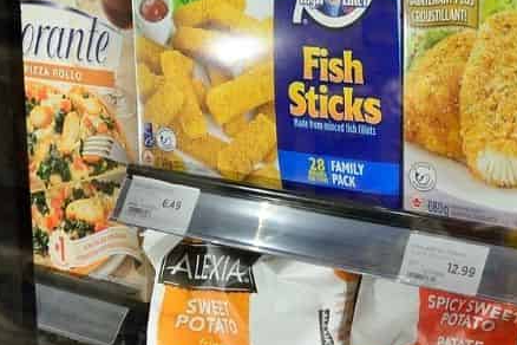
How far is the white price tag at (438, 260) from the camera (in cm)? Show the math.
Edges: (402, 255), (483, 272)
True size: about 6.6 cm
Size in pixels = sqrt((483 - 402)^2 + (272 - 255)^2) = 83 px
Focal length: about 1680 px
Distance from the camera = focal length * true size / size in pixels = 1680 * 6.6 / 83 = 133.6 cm
